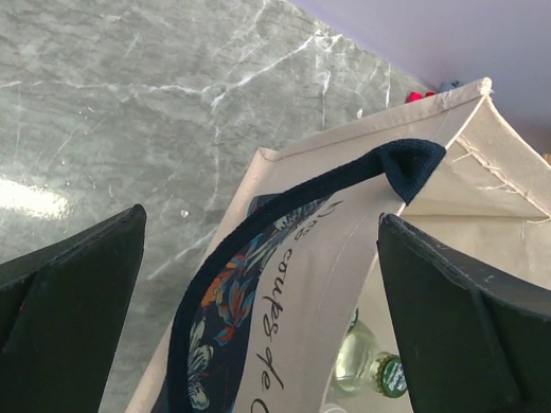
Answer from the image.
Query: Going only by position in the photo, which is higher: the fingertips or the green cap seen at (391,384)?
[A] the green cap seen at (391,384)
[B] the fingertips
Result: B
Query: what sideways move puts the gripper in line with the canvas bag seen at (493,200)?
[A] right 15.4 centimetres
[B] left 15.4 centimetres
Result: A
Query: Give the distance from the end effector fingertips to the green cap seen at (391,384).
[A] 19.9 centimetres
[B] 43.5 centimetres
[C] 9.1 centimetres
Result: A
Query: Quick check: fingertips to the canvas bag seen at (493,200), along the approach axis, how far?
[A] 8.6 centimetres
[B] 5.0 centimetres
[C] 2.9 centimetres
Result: A
